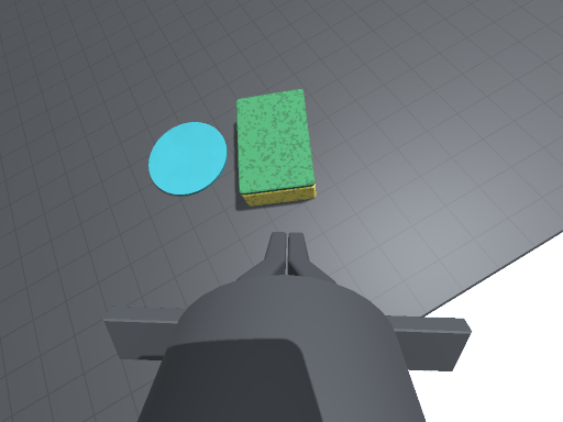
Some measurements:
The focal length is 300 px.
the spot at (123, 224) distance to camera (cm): 31.4
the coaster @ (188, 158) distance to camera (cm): 32.5
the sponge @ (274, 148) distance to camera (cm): 27.7
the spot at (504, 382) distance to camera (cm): 83.3
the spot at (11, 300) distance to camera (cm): 30.4
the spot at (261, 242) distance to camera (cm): 28.6
